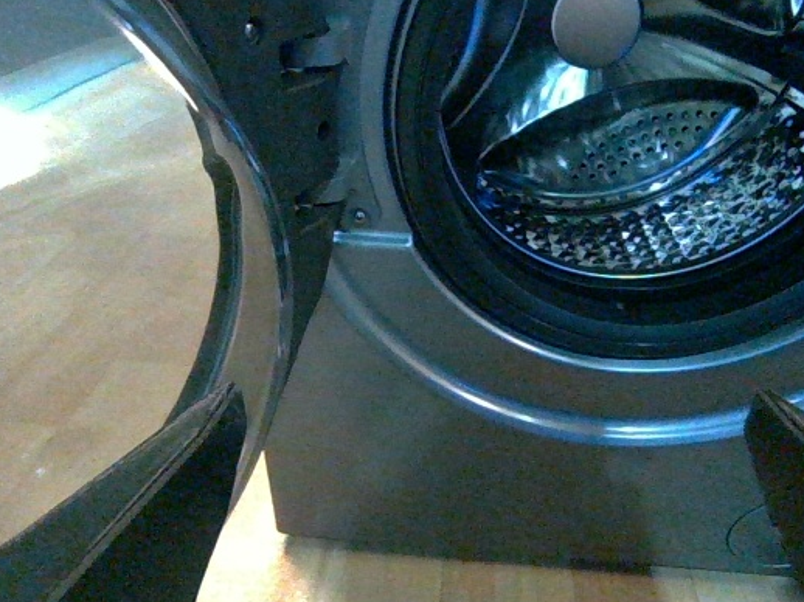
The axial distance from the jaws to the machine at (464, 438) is 32.0 cm.
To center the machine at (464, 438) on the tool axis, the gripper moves 1.8 cm right and 30.9 cm down.
